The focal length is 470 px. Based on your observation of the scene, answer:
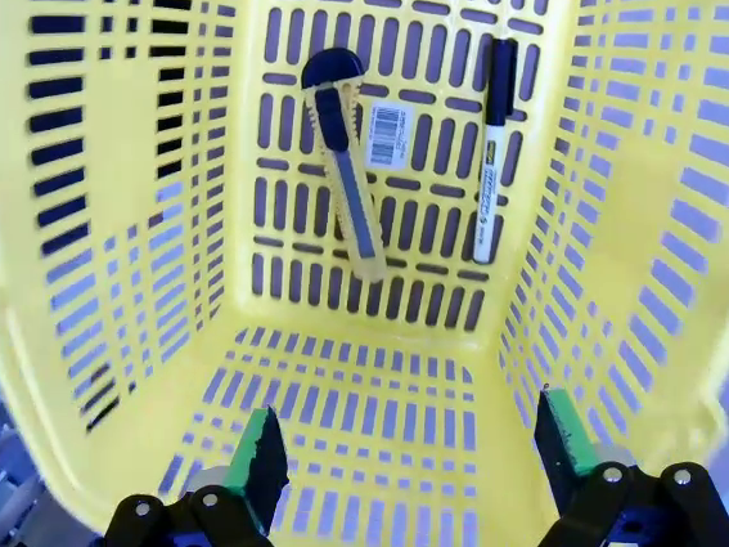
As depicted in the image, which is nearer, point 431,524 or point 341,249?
point 431,524

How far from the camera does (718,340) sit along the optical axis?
110mm

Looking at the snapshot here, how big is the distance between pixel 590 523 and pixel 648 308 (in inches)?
4.03

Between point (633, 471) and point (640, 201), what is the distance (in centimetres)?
11.2

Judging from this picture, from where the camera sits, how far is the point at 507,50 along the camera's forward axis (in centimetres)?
23.0

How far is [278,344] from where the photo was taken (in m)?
0.310

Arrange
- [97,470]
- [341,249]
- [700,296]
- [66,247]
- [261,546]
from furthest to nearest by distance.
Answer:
[341,249]
[97,470]
[66,247]
[700,296]
[261,546]

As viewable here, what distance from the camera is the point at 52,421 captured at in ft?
0.535

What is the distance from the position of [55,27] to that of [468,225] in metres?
0.247

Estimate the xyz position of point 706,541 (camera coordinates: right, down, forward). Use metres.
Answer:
(0.065, 0.052, 0.060)

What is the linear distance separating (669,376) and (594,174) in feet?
0.349

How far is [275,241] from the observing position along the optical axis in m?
0.307

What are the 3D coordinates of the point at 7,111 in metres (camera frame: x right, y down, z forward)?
(-0.117, -0.052, 0.113)

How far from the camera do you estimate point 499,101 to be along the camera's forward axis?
24.1cm

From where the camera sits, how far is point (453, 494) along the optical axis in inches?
8.89

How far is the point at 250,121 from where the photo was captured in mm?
273

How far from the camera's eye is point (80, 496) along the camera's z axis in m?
0.180

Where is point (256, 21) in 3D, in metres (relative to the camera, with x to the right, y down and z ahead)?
(-0.065, -0.150, 0.244)

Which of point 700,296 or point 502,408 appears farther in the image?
point 502,408

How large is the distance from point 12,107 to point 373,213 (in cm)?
20.9

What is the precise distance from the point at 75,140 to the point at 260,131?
0.458 ft

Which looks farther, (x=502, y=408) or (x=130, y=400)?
(x=502, y=408)

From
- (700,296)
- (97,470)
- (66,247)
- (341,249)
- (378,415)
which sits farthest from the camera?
(341,249)
